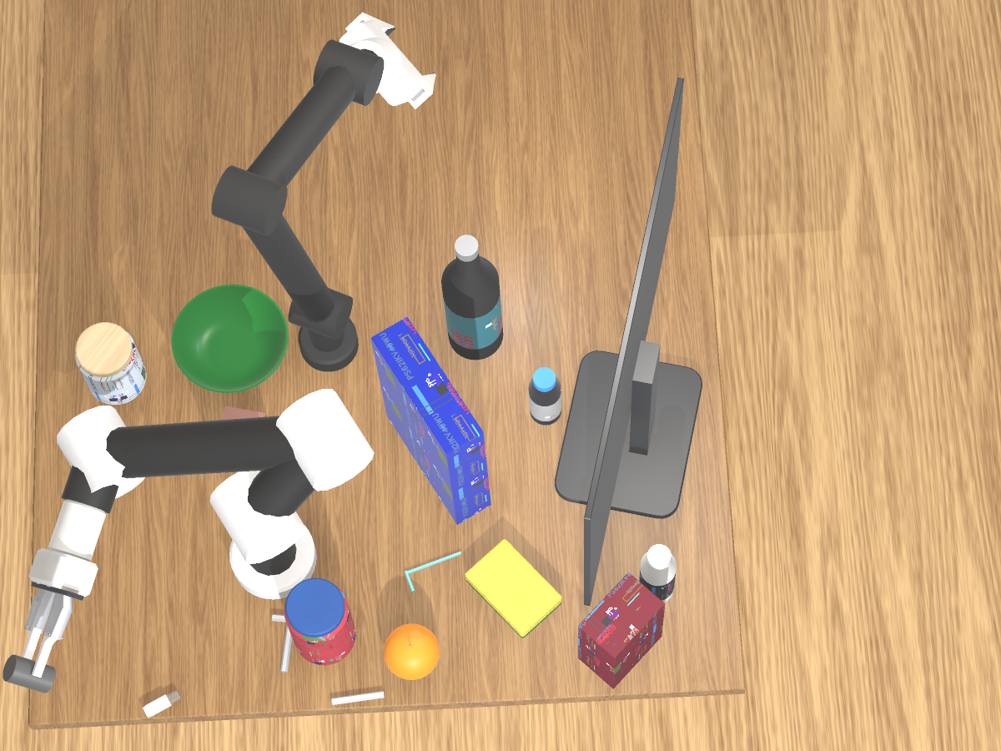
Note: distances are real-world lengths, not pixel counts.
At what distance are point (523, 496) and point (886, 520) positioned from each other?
110.7cm

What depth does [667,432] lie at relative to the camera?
3490 millimetres

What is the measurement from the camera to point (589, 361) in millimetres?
3531

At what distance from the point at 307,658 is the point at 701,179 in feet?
2.88

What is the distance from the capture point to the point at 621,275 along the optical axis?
11.766 ft

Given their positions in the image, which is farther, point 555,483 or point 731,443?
point 731,443

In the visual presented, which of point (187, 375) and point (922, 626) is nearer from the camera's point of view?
point (187, 375)

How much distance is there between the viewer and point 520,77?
3.70m

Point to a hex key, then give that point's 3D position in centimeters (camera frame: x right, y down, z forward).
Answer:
(426, 566), at (-9.8, 25.4, 343.9)

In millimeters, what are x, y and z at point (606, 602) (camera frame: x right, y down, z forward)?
(133, 286, 3254)

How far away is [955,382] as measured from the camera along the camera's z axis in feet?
14.67

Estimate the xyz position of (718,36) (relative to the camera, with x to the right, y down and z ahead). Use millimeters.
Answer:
(400, -621, 4728)

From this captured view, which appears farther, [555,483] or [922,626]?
[922,626]

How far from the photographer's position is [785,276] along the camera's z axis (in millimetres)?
4552

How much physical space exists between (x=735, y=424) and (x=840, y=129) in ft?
1.97

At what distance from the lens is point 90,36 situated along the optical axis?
3.75 m

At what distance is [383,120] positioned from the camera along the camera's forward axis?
3.68 meters

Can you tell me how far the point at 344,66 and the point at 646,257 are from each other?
16.89 inches
